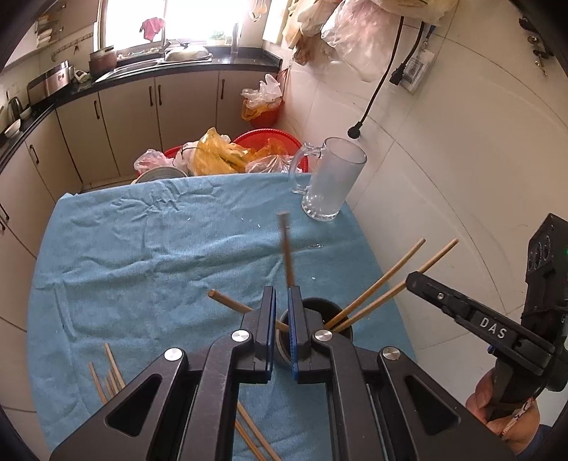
**Along the viewing direction, how far away is the spot at pixel 194,112? Give it in centimetres. Just the number.**
106.9

**Which is closer to where the photo was taken from, the towel-covered tabletop at 141,255 or the spot at pixel 247,200?**
towel-covered tabletop at 141,255

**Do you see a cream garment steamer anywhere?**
No

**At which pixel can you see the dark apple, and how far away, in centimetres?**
Not in the image

